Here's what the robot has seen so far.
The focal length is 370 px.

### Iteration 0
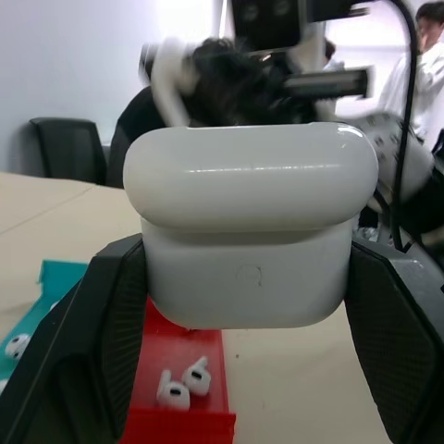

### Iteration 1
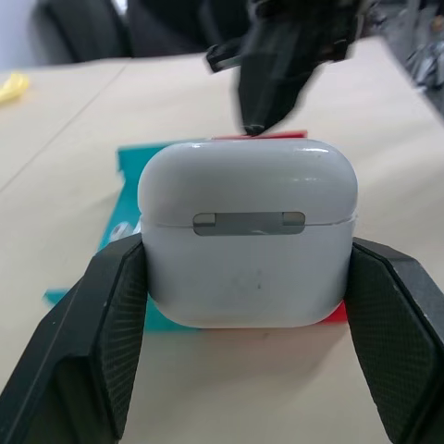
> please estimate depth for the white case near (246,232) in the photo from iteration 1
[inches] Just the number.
3.3
